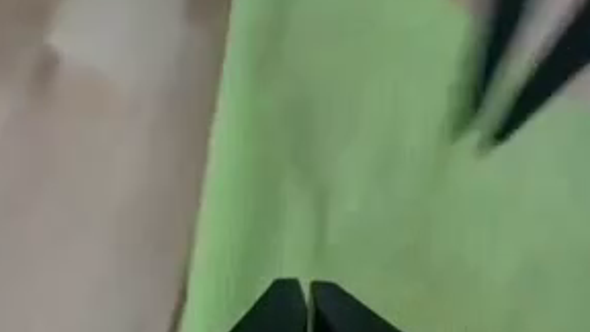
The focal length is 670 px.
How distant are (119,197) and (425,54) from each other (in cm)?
18.1

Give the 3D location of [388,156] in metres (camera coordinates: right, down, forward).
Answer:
(0.043, -0.004, 0.315)

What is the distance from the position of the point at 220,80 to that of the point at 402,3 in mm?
122

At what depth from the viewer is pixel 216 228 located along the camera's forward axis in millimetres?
262

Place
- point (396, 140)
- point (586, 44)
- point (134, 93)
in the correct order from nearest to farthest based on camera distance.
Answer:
point (586, 44) < point (134, 93) < point (396, 140)

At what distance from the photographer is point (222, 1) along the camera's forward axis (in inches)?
11.96

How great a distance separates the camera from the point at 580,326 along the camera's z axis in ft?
1.086

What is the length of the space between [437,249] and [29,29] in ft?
0.654

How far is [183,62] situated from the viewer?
0.928 feet

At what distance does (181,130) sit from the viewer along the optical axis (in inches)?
10.67

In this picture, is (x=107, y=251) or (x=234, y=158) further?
(x=234, y=158)

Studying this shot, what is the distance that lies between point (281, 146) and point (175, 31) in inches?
2.66

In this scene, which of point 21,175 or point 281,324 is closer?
point 281,324

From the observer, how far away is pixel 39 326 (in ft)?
0.719

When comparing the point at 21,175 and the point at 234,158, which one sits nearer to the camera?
the point at 21,175

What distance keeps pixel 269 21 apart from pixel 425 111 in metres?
0.089

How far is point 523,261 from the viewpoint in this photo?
33.0 cm

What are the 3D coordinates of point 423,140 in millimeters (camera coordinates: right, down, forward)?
(61, -12, 328)

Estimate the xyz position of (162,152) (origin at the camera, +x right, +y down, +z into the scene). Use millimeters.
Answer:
(-53, -5, 263)

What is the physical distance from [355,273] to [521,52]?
182 mm

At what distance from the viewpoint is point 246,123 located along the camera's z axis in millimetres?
286

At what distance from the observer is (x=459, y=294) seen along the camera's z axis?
0.305m

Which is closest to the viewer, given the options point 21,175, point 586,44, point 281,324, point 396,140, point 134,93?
point 281,324
